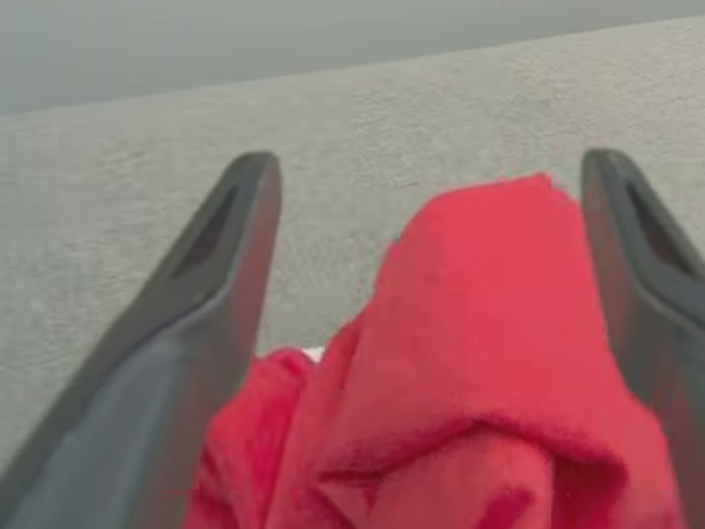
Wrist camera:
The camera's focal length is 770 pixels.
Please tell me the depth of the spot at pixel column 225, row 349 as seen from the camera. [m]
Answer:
0.086 metres
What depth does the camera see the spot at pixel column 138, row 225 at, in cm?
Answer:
30.8 centimetres
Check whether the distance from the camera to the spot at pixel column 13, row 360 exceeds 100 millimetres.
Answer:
yep
